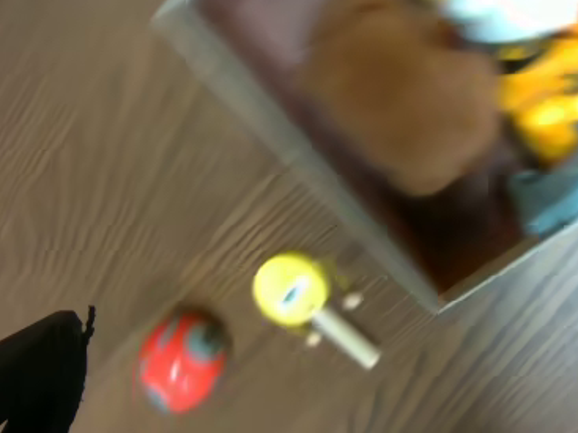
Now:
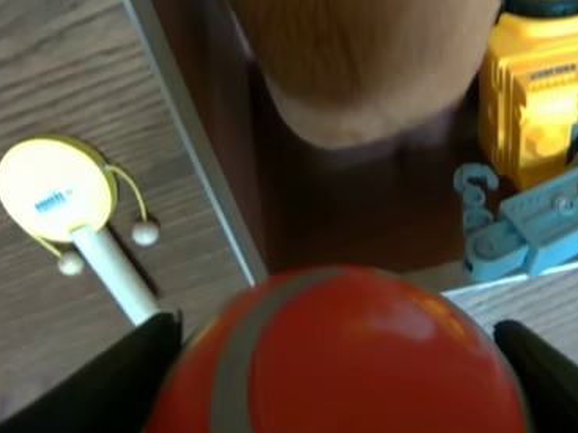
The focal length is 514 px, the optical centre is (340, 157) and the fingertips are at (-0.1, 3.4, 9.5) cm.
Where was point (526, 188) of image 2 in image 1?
[555, 169]
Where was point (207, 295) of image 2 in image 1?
[408, 334]
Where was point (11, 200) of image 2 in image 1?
[267, 303]
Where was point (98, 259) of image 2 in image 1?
[329, 326]
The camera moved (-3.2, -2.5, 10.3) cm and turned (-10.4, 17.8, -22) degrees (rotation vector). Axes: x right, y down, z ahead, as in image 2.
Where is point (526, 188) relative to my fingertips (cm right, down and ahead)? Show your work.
Match in image 1: (555, 169)
Lens distortion: small
Corrected for the turn = (555, 169) rotated by (10.4, -17.8, 22) degrees = (386, 124)
Disparity in x = 386 − 526 = -140 px
Pixels from centre = 386 − 340 = 46 px
Depth = (focal length × move right − pixels from centre × move ahead) ÷ disparity = (514 × (-3.2) − 46 × 10.3) ÷ (-140) = (-1644.8 − 473.8) ÷ (-140) = -2118.6 ÷ (-140) = 15.1 cm
Right of the camera = (x − centre x) × depth ÷ focal length = (526 − 340) × 15.1 ÷ 514 = 5.5 cm
Down from the camera = (y − centre y) × depth ÷ focal length = (188 − 157) × 15.1 ÷ 514 = 0.9 cm
Offset = (right, down, depth) − fingertips = (5.5, 0.9, 15.1) − (-0.1, 3.4, 9.5) = (5.6, -2.5, 5.6) cm
Would closing now pinch that exact spot? no
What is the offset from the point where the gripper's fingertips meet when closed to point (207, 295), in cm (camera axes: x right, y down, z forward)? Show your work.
Match in image 1: (408, 334)
Lens distortion: small
Corrected for the turn = (408, 334) rotated by (10.4, -17.8, 22) degrees = (198, 221)
Disparity in y = 221 − 295 = -74 px
Pixels from centre = 221 − 157 = 64 px
Depth = (focal length × move down − pixels from centre × move ahead) ÷ disparity = (514 × (-2.5) − 64 × 10.3) ÷ (-74) = (-1285 − 659.2) ÷ (-74) = -1944.2 ÷ (-74) = 26.3 cm
Right of the camera = (x − centre x) × depth ÷ focal length = (207 − 340) × 26.3 ÷ 514 = -6.8 cm
Down from the camera = (y − centre y) × depth ÷ focal length = (295 − 157) × 26.3 ÷ 514 = 7.1 cm
Offset = (right, down, depth) − fingertips = (-6.8, 7.1, 26.3) − (-0.1, 3.4, 9.5) = (-6.7, 3.7, 16.8) cm
Would closing now pinch that exact spot? no
